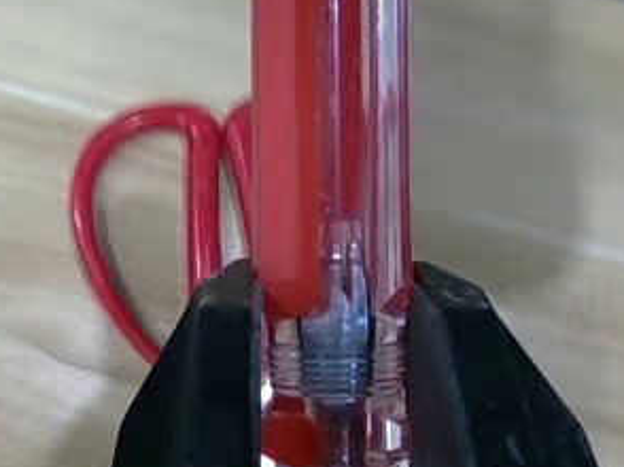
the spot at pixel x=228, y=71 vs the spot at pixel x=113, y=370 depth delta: 3.7 centimetres
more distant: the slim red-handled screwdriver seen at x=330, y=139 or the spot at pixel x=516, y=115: the spot at pixel x=516, y=115
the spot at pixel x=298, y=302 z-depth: 11.9 centimetres
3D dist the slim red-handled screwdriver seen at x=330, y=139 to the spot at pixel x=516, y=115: 17.7 centimetres
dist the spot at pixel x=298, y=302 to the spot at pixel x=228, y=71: 16.1 centimetres
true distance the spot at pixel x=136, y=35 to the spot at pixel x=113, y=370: 10.6 centimetres
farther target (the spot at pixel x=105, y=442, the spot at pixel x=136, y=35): the spot at pixel x=136, y=35
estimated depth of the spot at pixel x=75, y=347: 22.7 centimetres
